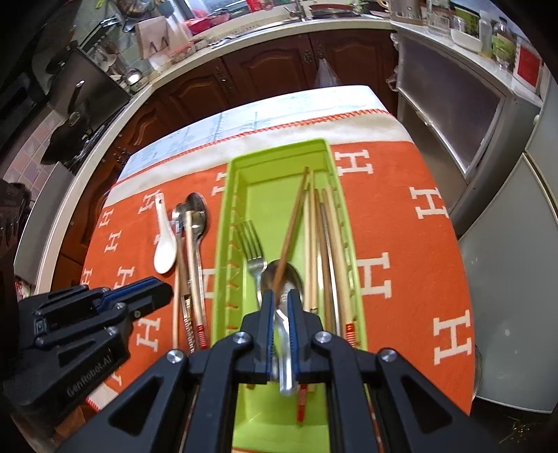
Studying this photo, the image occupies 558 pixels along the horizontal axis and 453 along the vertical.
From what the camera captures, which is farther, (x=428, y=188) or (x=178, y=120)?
(x=178, y=120)

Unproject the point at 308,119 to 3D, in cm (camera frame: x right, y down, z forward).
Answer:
(4.7, -20.0, 31.2)

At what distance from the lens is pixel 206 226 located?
0.260 metres

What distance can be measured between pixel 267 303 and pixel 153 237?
0.876 ft

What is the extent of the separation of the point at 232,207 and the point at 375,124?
0.248 metres

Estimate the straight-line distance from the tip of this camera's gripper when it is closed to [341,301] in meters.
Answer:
0.069

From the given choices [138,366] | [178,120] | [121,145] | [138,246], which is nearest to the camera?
[138,366]

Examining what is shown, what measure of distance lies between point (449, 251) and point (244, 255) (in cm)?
21.9

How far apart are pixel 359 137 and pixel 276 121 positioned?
0.508 ft

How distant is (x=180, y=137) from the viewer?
0.425 meters

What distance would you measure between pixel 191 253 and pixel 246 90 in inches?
33.82

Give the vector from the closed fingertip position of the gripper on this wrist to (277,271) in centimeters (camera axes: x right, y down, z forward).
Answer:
(-0.3, -0.8, 6.5)

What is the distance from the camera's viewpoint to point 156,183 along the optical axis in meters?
0.354

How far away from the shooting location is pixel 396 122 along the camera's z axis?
261 mm

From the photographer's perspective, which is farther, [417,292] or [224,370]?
[417,292]

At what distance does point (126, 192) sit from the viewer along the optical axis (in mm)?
388

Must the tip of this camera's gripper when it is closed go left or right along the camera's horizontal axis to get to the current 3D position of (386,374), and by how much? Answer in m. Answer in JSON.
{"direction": "right", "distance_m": 0.035}

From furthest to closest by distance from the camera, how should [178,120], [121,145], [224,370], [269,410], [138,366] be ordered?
[178,120], [121,145], [138,366], [269,410], [224,370]

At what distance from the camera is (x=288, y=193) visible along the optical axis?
0.251 meters

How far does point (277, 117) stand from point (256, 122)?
0.134ft

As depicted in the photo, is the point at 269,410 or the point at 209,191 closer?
the point at 269,410

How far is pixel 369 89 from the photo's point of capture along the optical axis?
33.1cm

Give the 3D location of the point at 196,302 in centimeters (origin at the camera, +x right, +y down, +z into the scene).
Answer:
(-9.2, 6.9, 21.5)

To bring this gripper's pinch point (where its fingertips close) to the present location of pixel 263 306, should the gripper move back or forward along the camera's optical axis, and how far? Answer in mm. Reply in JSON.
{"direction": "back", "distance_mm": 27}

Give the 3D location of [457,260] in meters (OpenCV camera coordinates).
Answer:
(0.182, 0.021, 0.163)

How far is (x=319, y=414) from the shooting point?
13.9 centimetres

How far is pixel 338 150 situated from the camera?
0.264 m
